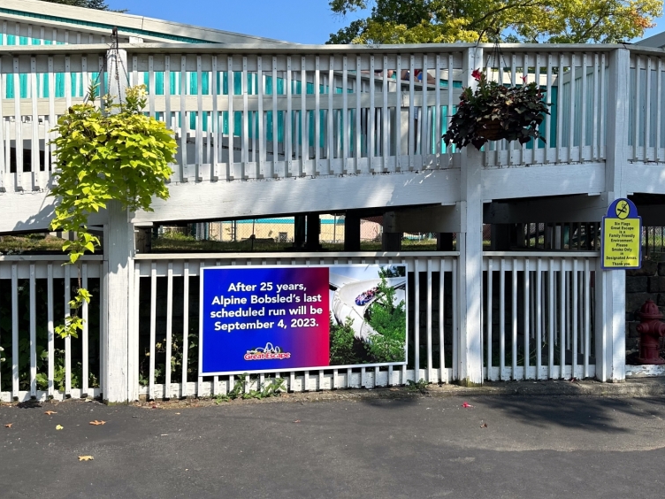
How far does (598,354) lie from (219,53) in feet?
15.5

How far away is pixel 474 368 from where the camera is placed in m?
6.56

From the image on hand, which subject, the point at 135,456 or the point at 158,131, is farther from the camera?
the point at 158,131

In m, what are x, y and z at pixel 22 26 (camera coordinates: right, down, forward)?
(-4.10, -2.96, 9.22)

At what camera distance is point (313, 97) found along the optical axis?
20.9 ft

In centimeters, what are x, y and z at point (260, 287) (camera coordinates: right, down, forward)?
(-65, 35, 625)

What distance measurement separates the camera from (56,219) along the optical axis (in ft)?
18.7

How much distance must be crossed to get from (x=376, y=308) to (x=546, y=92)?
2683 mm

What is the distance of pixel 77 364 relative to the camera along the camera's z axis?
649 centimetres

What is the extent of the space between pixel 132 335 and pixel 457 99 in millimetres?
3800

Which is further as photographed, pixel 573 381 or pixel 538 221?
pixel 538 221

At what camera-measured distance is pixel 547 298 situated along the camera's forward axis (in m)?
7.42

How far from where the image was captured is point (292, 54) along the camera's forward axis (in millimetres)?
6344

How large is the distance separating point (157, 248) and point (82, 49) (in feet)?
23.4

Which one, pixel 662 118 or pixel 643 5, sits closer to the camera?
pixel 662 118

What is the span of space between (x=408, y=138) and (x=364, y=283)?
1.46 metres

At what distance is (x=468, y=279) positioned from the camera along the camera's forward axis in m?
6.53

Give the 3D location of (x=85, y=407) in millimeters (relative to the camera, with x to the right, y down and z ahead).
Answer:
(-2082, 1331, 5957)

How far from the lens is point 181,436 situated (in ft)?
17.2

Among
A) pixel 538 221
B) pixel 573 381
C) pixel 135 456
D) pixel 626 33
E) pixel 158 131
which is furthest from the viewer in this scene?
pixel 626 33

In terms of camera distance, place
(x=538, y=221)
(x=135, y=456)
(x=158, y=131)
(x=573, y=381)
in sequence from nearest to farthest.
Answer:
(x=135, y=456) → (x=158, y=131) → (x=573, y=381) → (x=538, y=221)

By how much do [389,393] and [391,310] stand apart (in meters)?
0.76

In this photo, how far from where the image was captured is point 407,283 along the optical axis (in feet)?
21.4
